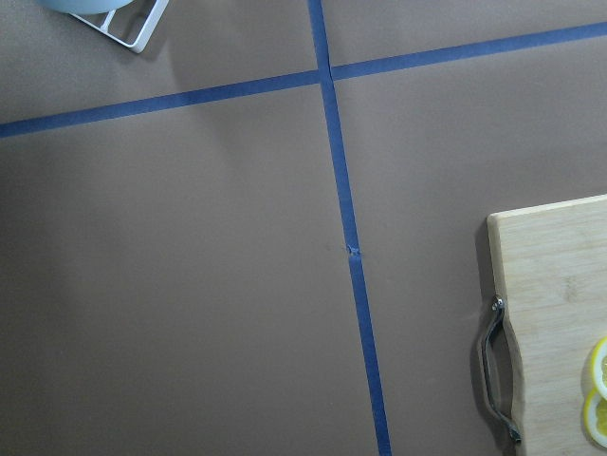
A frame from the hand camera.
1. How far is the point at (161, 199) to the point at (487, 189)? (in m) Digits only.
0.250
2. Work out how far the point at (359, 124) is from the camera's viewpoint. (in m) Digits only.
0.334
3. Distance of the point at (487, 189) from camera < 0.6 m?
Yep.
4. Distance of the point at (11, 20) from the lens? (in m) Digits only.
0.326
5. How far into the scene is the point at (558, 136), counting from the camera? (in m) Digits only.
0.334
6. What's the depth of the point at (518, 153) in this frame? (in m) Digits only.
0.335
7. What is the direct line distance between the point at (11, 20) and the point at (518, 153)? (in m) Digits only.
0.394
